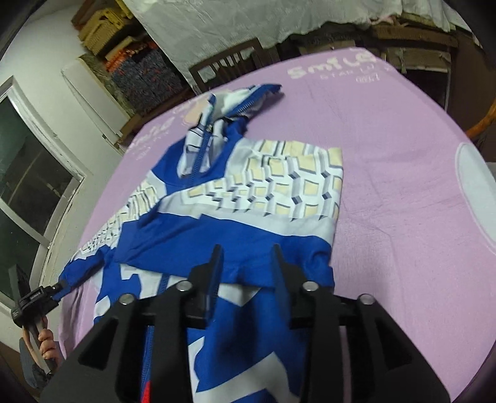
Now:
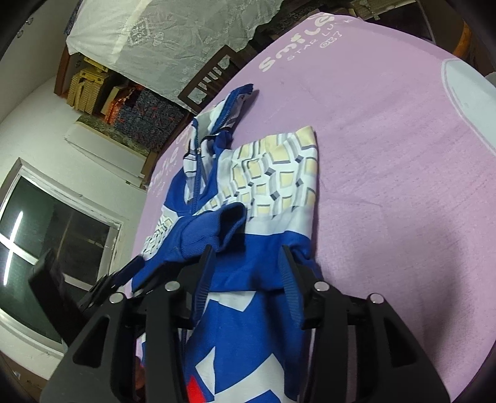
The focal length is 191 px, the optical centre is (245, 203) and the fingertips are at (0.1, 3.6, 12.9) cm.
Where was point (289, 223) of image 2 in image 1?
[315, 229]
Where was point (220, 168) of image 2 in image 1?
[235, 154]
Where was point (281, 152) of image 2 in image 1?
[309, 161]
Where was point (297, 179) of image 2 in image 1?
[324, 192]
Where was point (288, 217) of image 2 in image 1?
[315, 224]
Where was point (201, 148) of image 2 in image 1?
[215, 127]
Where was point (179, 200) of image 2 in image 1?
[171, 171]
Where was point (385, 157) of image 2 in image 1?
[399, 199]
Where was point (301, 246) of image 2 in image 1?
[325, 254]
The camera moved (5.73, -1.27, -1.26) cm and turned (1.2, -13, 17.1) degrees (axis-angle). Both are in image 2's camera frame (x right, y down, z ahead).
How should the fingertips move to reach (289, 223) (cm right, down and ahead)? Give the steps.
Match in image 1: (315, 229)
Lens distortion: small
With the camera's turn undone = (315, 229) rotated by (-1.2, 13, -17.1) degrees = (375, 205)
Shift in x = 375 - 289 = 86 px
Pixels from centre = 375 - 245 = 130 px
Depth = (focal length * move right - pixels from centre * move ahead) / shift = (191 * 5.73 - 130 * (-1.26)) / 86 = (1094.43 - (-163.8)) / 86 = 1258.23 / 86 = 14.6 cm
Right of the camera = (x - centre x) * depth / focal length = (289 - 245) * 14.6 / 191 = 3.4 cm
Down from the camera = (y - centre y) * depth / focal length = (223 - 203) * 14.6 / 191 = 1.5 cm
Offset = (right, down, depth) - fingertips = (3.4, 1.5, 14.6) - (0.1, 3.6, 12.9) = (3.3, -2.1, 1.7) cm
Is that point where the fingertips would close? no
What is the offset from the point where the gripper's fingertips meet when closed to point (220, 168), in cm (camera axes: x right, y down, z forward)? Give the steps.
Match in image 1: (235, 154)
Lens distortion: small
With the camera's turn undone = (235, 154) rotated by (-1.2, 13, -17.1) degrees = (264, 157)
Shift in x = 264 - 220 = 44 px
Pixels from centre = 264 - 245 = 19 px
Depth = (focal length * move right - pixels from centre * move ahead) / shift = (191 * 5.73 - 19 * (-1.26)) / 44 = (1094.43 - (-23.94)) / 44 = 1118.37 / 44 = 25.4 cm
Right of the camera = (x - centre x) * depth / focal length = (220 - 245) * 25.4 / 191 = -3.3 cm
Down from the camera = (y - centre y) * depth / focal length = (168 - 203) * 25.4 / 191 = -4.7 cm
Offset = (right, down, depth) - fingertips = (-3.3, -4.7, 25.4) - (0.1, 3.6, 12.9) = (-3.4, -8.3, 12.5) cm
Is that point where the fingertips would close? no
